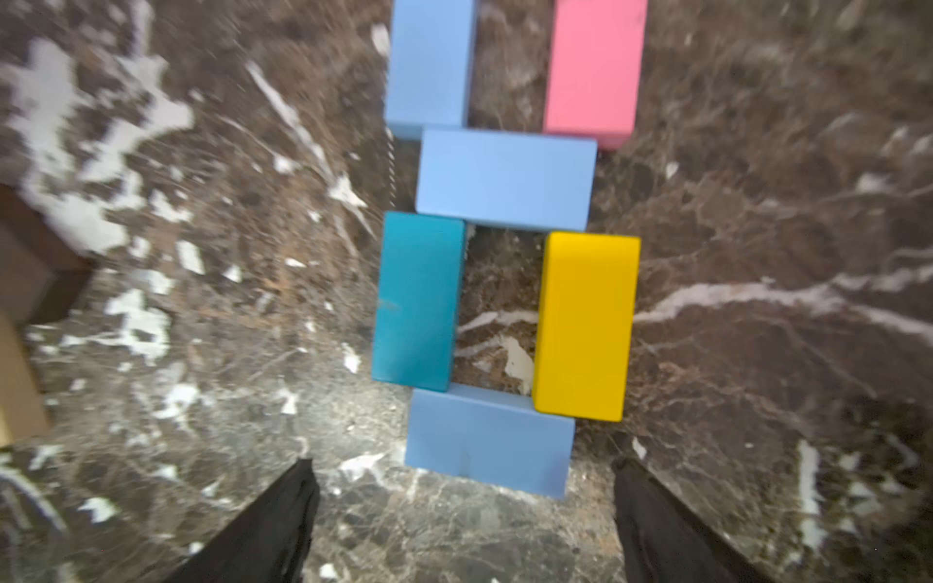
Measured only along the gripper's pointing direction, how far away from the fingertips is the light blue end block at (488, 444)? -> 2.4 centimetres
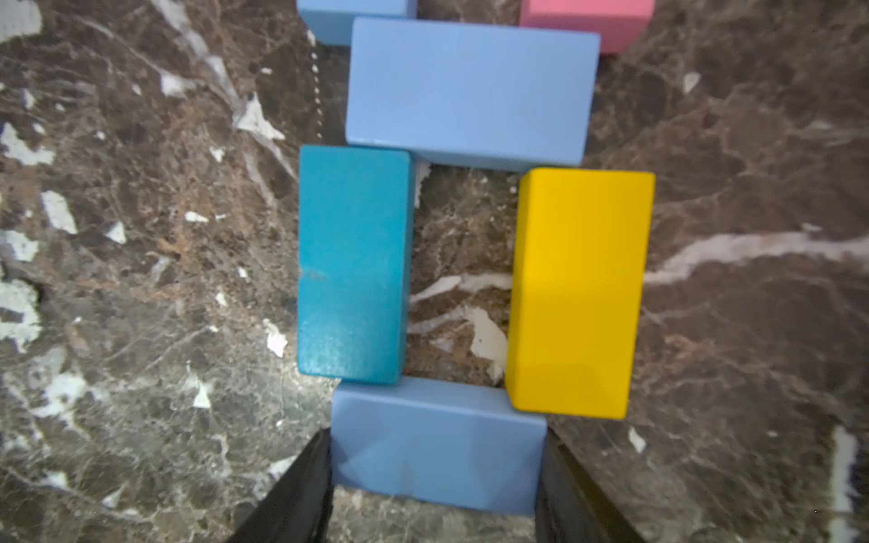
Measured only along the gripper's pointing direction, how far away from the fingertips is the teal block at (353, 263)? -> 1.3 centimetres
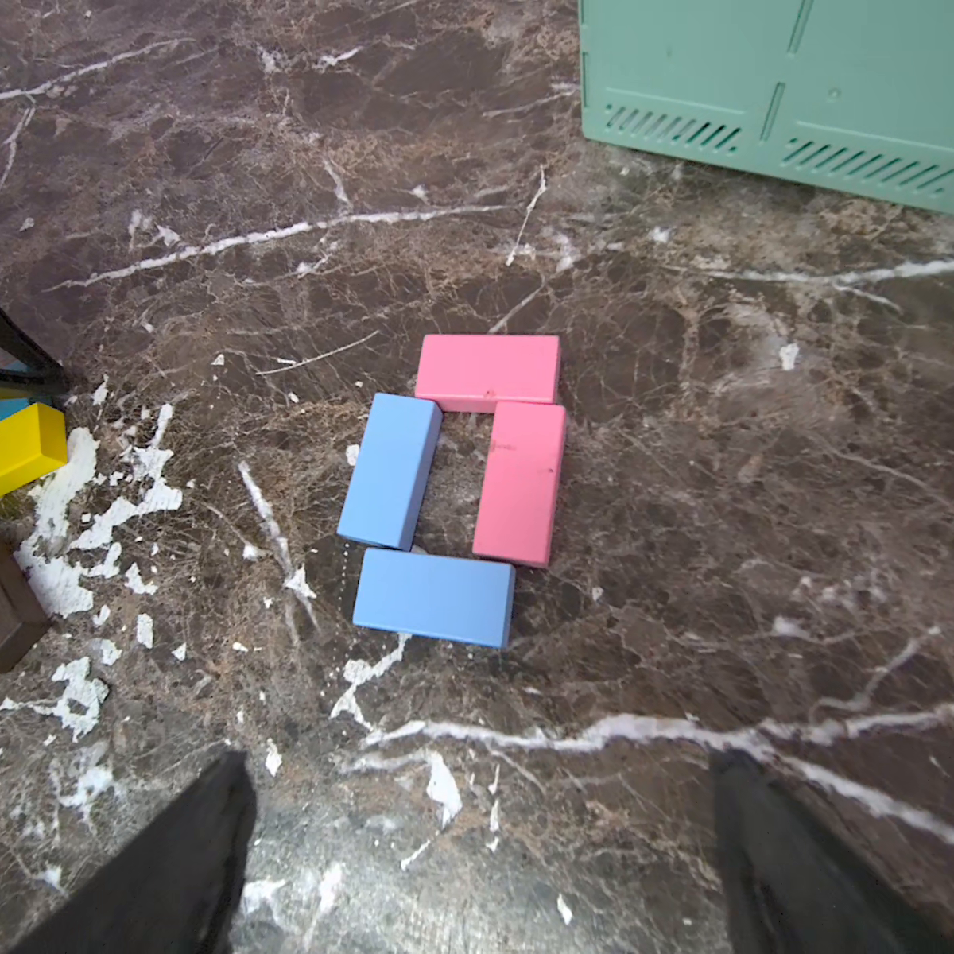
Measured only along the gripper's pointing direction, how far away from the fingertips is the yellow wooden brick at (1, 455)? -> 18.3 centimetres
